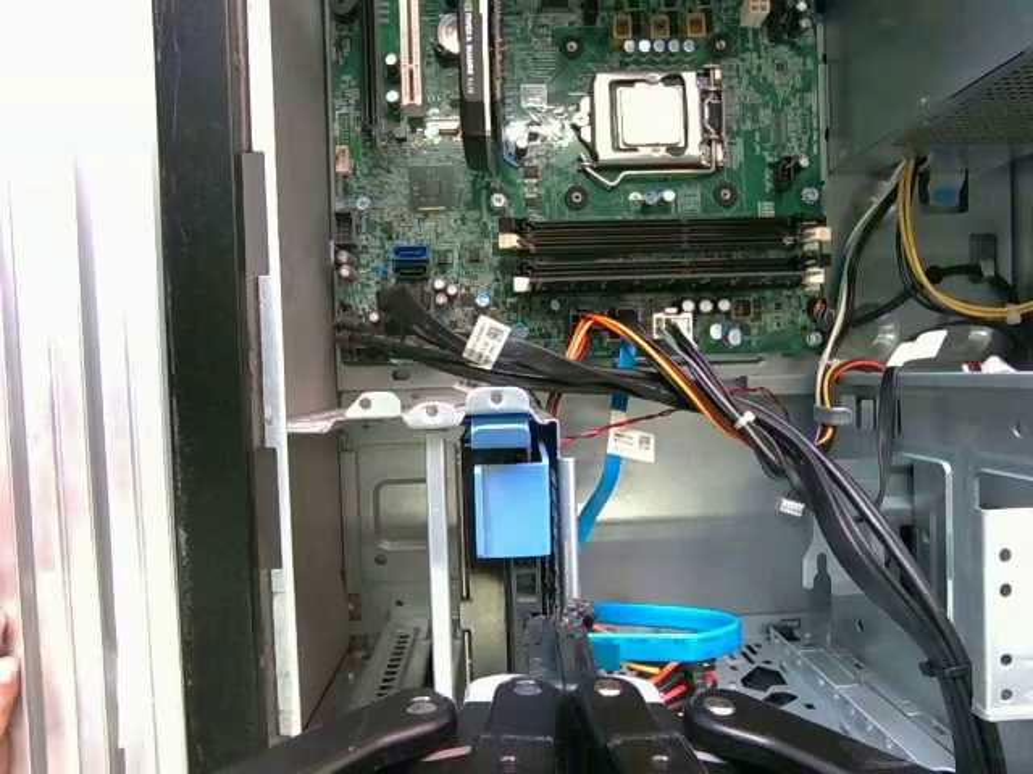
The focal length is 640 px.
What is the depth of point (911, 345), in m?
0.257
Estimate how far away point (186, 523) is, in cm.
15.8
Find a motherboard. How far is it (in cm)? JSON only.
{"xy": [551, 162], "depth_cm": 31.5}
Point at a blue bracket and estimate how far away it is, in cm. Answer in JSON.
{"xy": [707, 636], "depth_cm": 18.2}
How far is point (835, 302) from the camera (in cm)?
32.5
